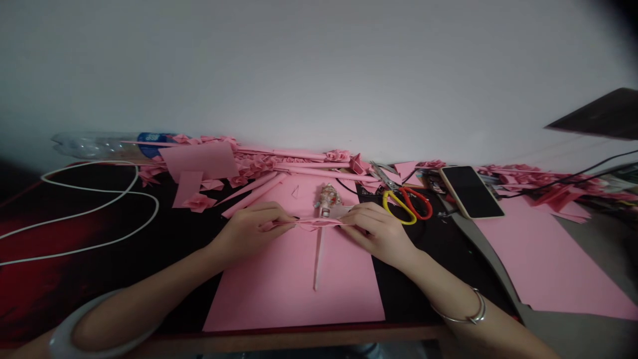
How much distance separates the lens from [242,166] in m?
0.298

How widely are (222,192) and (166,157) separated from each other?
0.123 m

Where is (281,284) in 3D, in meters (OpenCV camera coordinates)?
(-0.052, 0.190, 0.216)

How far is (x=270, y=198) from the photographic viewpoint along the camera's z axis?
30.3 cm

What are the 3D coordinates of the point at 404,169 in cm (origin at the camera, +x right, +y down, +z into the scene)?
(22.7, -3.6, 41.6)

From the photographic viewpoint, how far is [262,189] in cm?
31.0

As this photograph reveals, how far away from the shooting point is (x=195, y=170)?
0.951 feet

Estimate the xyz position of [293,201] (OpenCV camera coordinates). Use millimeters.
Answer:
(-50, 56, 310)

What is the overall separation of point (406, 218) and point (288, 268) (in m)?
0.254

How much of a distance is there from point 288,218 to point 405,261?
168 mm

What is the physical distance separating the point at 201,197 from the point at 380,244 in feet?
0.968

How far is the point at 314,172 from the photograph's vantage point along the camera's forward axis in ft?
1.212

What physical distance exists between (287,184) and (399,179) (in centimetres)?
27.8

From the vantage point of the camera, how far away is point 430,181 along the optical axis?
40.9 centimetres

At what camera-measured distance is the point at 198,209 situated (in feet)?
0.867

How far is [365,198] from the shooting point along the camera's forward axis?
1.134ft

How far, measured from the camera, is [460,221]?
0.338 meters
